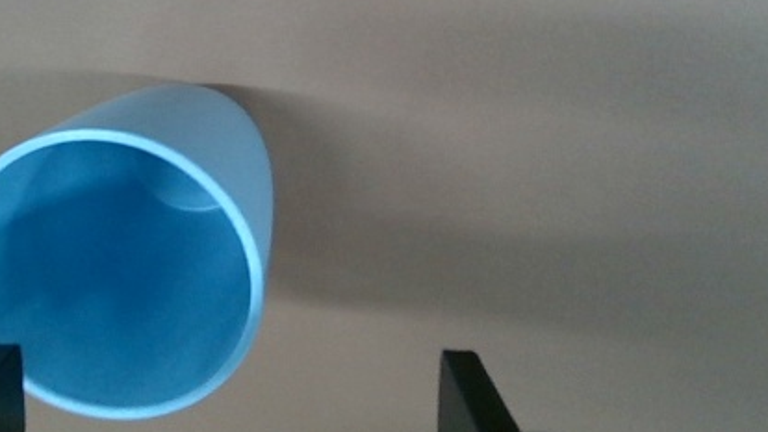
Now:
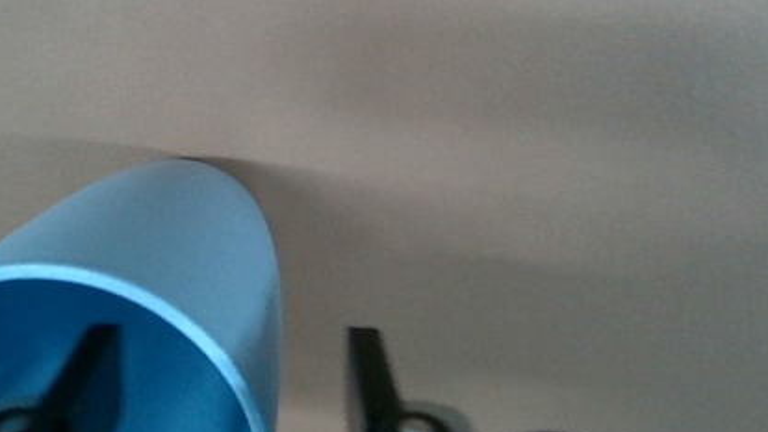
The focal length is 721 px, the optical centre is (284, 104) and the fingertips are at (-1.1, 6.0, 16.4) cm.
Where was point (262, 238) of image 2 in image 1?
[263, 149]
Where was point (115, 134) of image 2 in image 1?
[136, 65]
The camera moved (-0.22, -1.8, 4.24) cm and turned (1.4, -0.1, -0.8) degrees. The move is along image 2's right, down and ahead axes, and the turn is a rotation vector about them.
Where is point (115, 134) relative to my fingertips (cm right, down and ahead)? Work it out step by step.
In image 1: (136, 65)
Lens distortion: small
With the camera's turn undone = (136, 65) rotated by (-1.4, 0.1, 0.8) degrees = (138, 81)
Disparity in y = 81 − 134 = -53 px
Pixels from centre = 81 − 104 = -23 px
Depth = (focal length × move down − pixels from centre × move ahead) ÷ disparity = (721 × (-1.8) − (-23) × 4.24) ÷ (-53) = (-1297.8 − (-97.52)) ÷ (-53) = -1200.28 ÷ (-53) = 22.6 cm
Right of the camera = (x − centre x) × depth ÷ focal length = (115 − 284) × 22.6 ÷ 721 = -5.3 cm
Down from the camera = (y − centre y) × depth ÷ focal length = (134 − 104) × 22.6 ÷ 721 = 0.9 cm
Offset = (right, down, depth) − fingertips = (-5.3, 0.9, 22.6) − (-1.1, 6.0, 16.4) = (-4.2, -5.1, 6.2) cm
Would the fingertips close on that exact spot? no
